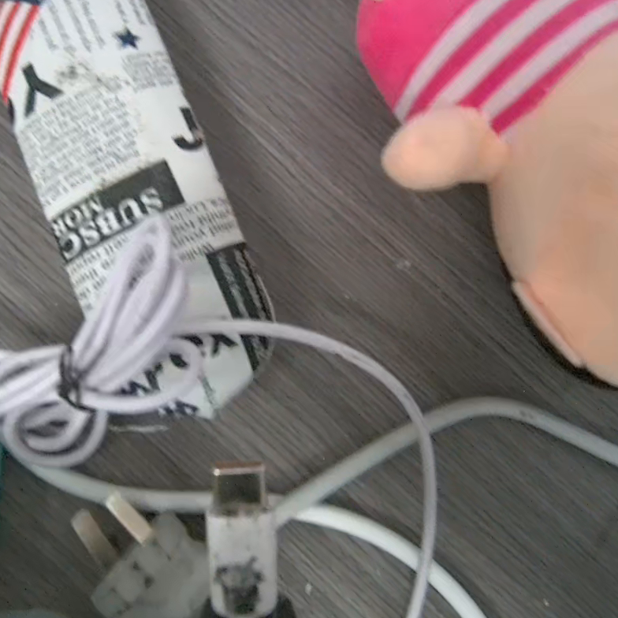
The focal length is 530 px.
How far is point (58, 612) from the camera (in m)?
0.178
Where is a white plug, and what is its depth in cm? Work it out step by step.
Location: (240, 545)
Opposite edges: (207, 550), (277, 546)
Apparent span = √((277 − 207)² + (550 − 546)²) = 70 px
Real span ≈ 1.0 cm
Distance from the camera = focal length × real span / apparent span = 530 × 1.0 / 70 = 7.6 cm
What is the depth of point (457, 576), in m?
0.196
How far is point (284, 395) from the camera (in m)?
0.199
